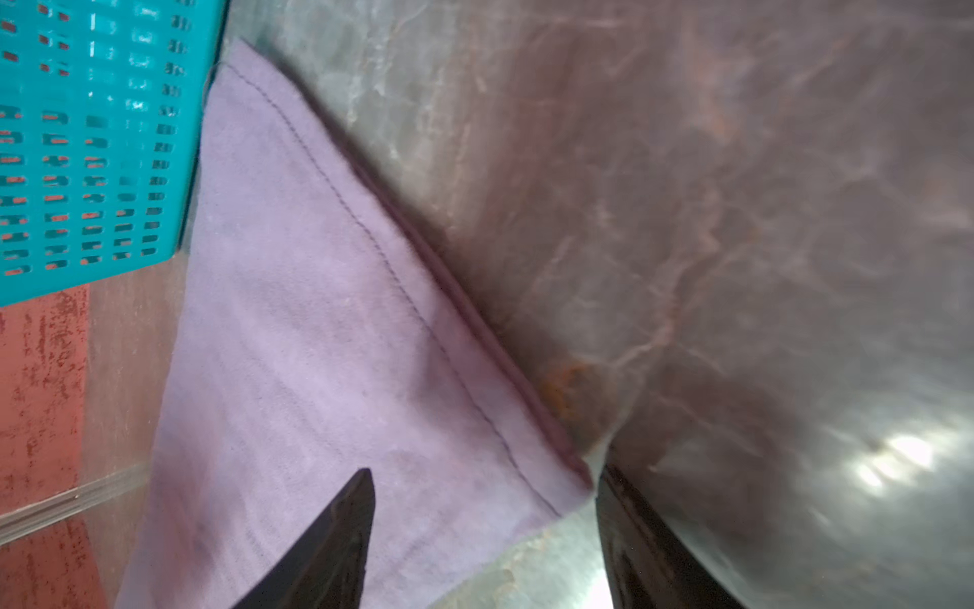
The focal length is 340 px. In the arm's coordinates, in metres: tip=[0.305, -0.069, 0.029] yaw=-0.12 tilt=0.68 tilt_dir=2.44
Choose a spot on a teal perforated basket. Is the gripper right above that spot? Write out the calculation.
Teal perforated basket: pixel (89, 137)
Spot straight below the gripper: (496, 480)
Offset right in the picture ≈ -0.204 m
Offset up in the picture ≈ 0.113 m
Picture right, in the arm's axes = (cos(yaw), sin(yaw)) = (cos(-0.12), sin(-0.12)) = (0.993, -0.120)
Picture up, in the arm's axes = (-sin(yaw), cos(yaw)) = (0.120, 0.993)
Move = offset right × picture right + offset up × picture up = -0.204 × (0.993, -0.120) + 0.113 × (0.120, 0.993) = (-0.189, 0.137) m
New position = tip + move = (0.305, -0.069) + (-0.189, 0.137) = (0.116, 0.068) m
Length of the move = √((-0.189)² + 0.137²) = 0.233 m
Lined up (within 0.02 m)? 0.233 ≥ 0.02, so no
